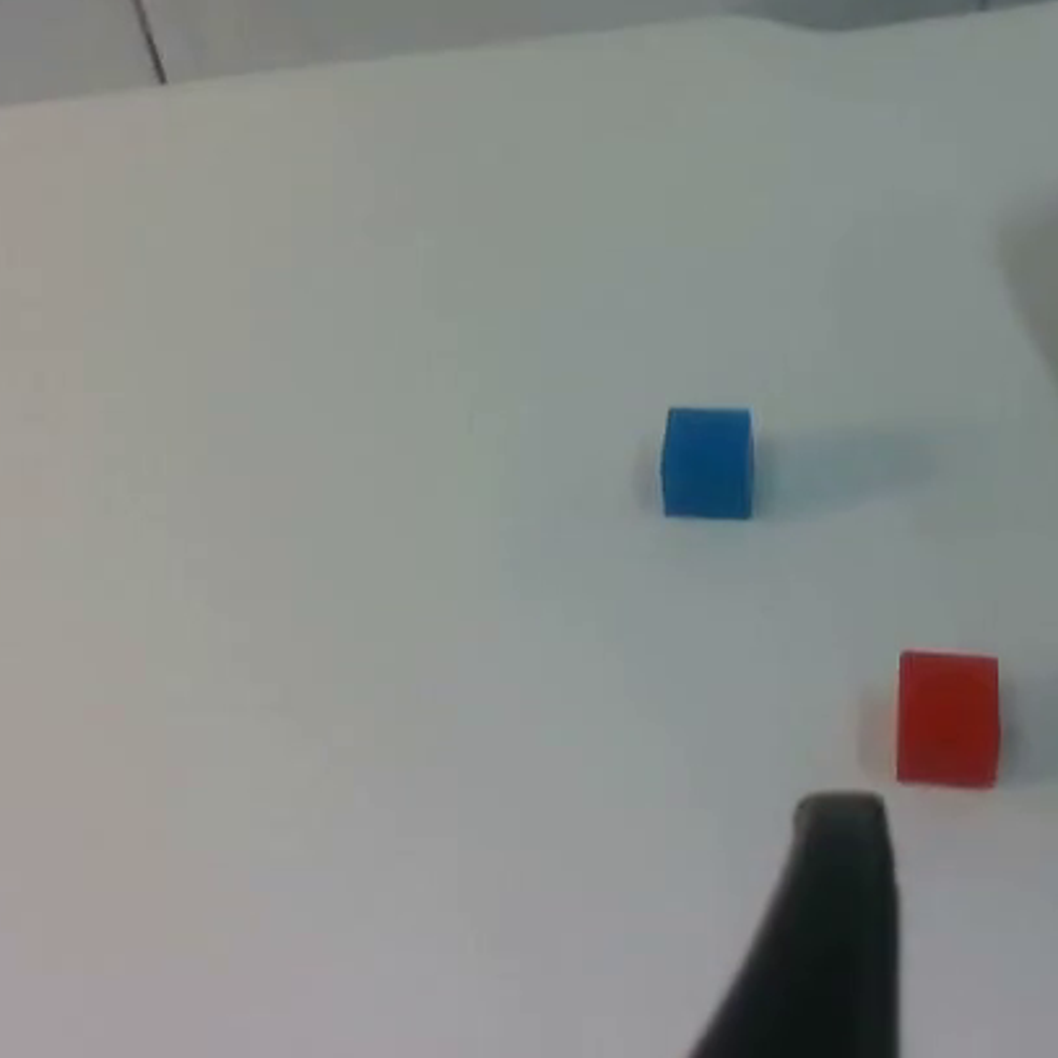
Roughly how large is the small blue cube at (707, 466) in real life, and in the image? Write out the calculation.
Physical span ≈ 3.7 cm
Edges: (707, 409), (707, 516)
Span in pixels = 516 − 409 = 107 px
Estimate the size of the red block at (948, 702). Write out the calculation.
Physical span ≈ 3.7 cm
Edges: (948, 656), (948, 783)
Span in pixels = 783 − 656 = 127 px
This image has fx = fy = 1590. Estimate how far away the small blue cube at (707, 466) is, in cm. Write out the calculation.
Distance = focal length × physical span ÷ span in pixels = 1590 × 3.7 ÷ 107 = 55.0 cm
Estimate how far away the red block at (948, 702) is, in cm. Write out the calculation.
Distance = focal length × physical span ÷ span in pixels = 1590 × 3.7 ÷ 127 = 46.3 cm
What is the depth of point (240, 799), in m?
0.471
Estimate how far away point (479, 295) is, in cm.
63.5
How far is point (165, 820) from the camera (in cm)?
46.7
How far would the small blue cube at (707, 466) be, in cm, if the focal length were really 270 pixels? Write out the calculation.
Distance = focal length × physical span ÷ span in pixels = 270 × 3.7 ÷ 107 = 9.3 cm
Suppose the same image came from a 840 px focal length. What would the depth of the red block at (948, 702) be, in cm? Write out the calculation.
Distance = focal length × physical span ÷ span in pixels = 840 × 3.7 ÷ 127 = 24.5 cm
